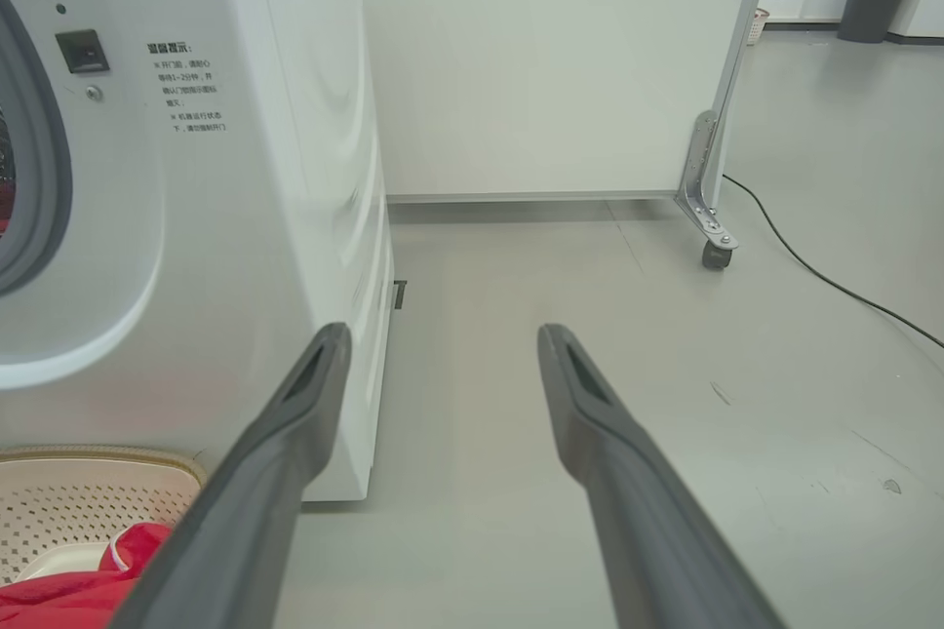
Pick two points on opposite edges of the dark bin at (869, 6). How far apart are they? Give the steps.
True size: about 21.6 cm
Edge pixels: (847, 1), (895, 13)
Apparent size = sqrt((895 - 847)^2 + (13 - 1)^2) = 49 px
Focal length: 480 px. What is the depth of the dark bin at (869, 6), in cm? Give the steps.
Distance = focal length * true size / apparent size = 480 * 21.6 / 49 = 211.6 cm
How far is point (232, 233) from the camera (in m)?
0.292
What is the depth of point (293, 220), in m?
0.294
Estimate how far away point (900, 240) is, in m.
0.878
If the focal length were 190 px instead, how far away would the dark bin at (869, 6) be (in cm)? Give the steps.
Distance = focal length * true size / apparent size = 190 * 21.6 / 49 = 83.8 cm
